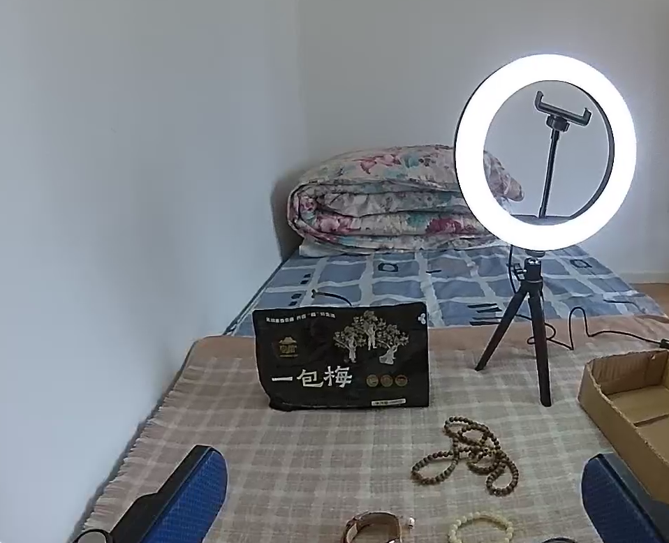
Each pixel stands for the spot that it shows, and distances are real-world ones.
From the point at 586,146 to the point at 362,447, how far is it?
172.8 cm

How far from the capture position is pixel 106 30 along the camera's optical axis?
1.662ft

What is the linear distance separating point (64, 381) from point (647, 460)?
673 millimetres

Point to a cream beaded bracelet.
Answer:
(481, 532)

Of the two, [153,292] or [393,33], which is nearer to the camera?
[153,292]

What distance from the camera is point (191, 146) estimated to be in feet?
2.682

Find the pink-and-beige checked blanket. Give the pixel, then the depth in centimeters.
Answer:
(274,448), 51.0 centimeters

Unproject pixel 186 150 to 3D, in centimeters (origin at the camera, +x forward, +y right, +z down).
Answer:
(80.0, -29.6, -24.4)

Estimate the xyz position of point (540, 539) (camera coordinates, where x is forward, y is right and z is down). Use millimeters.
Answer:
(316, 191, 254)

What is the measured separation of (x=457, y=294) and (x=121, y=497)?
32.26 inches

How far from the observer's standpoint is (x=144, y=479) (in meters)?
0.463

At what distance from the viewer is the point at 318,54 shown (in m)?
1.669

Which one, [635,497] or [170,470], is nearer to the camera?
[635,497]

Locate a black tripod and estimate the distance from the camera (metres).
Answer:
(535, 299), 0.548 metres

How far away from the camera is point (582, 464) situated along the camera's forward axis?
39.7 centimetres

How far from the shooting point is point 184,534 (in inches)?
3.21

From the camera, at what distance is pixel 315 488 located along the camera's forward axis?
0.435m

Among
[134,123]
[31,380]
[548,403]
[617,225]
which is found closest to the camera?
[31,380]

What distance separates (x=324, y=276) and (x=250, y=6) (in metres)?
0.846

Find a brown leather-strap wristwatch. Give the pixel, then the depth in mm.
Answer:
(372, 539), 358 mm

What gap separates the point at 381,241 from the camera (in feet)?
4.488
